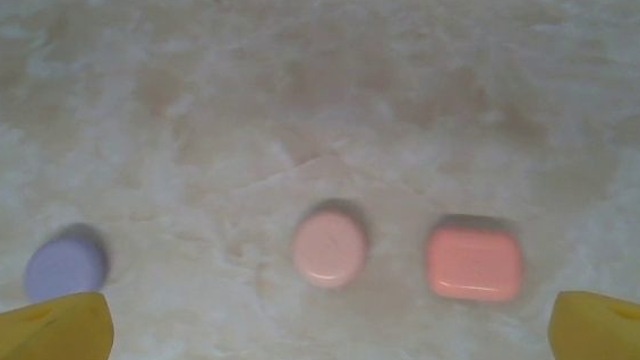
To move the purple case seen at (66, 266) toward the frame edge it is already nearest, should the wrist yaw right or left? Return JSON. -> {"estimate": "right"}
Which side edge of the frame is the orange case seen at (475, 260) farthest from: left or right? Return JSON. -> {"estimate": "left"}
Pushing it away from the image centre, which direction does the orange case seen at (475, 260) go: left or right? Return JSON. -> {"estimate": "right"}
